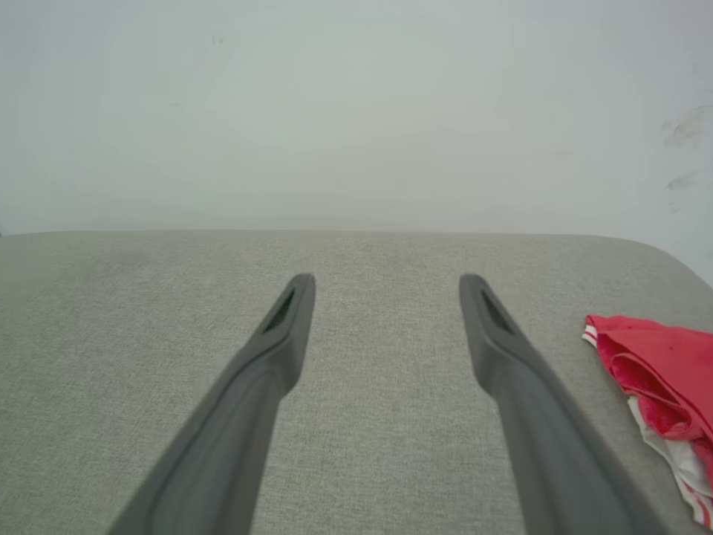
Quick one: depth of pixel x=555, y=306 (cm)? It's roughly 34.3cm from the lens.
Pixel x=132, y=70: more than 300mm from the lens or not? yes
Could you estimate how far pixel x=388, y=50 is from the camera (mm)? The depth is 532mm.
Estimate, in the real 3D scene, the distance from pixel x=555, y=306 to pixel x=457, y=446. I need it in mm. Around 185mm, point to point.
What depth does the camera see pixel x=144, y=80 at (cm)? Looks like 62.0cm.
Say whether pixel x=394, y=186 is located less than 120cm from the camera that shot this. yes
